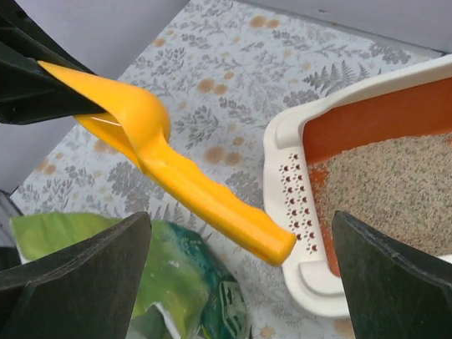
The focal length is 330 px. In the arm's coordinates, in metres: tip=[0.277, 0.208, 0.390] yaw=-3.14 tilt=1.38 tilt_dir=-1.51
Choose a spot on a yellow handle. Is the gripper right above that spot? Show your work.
Yellow handle: at (242, 223)
Going straight down, the gripper lands at: (268, 251)
Offset right in the picture ≈ -0.014 m
Offset up in the picture ≈ 0.016 m
Picture right, in the arm's axes = (cos(yaw), sin(yaw)) = (cos(-3.14), sin(-3.14)) = (-1.000, -0.002)
Picture up, in the arm's axes = (-sin(yaw), cos(yaw)) = (0.002, -1.000)
Move = offset right × picture right + offset up × picture up = -0.014 × (-1.000, -0.002) + 0.016 × (0.002, -1.000) = (0.014, -0.016) m
Target = tip + move = (0.277, 0.208) + (0.014, -0.016) = (0.291, 0.192) m
Distance to move = √(0.014² + (-0.016)²) = 0.021 m
Lined up (within 0.02 m)? 0.021 ≥ 0.02, so no
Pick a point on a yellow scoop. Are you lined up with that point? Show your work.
Yellow scoop: at (133, 125)
Going straight down, the gripper lands at: (268, 251)
Offset right in the picture ≈ -0.076 m
Offset up in the picture ≈ 0.074 m
Picture right, in the arm's axes = (cos(yaw), sin(yaw)) = (cos(-3.14), sin(-3.14)) = (-1.000, -0.002)
Picture up, in the arm's axes = (-sin(yaw), cos(yaw)) = (0.002, -1.000)
Move = offset right × picture right + offset up × picture up = -0.076 × (-1.000, -0.002) + 0.074 × (0.002, -1.000) = (0.076, -0.074) m
Target = tip + move = (0.277, 0.208) + (0.076, -0.074) = (0.353, 0.134) m
Distance to move = √(0.076² + (-0.074)²) = 0.106 m
Lined up (within 0.02 m)? 0.106 ≥ 0.02, so no
